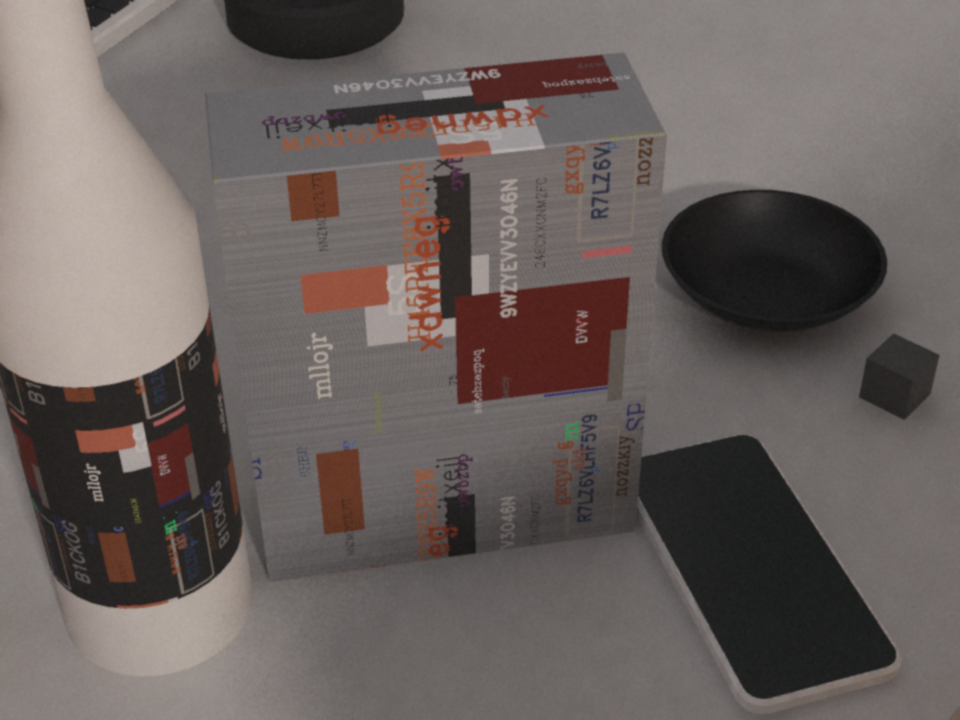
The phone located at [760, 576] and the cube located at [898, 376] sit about 13 cm from each other.
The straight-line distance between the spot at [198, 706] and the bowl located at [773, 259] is 38 cm.
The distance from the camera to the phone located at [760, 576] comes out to 64 cm.
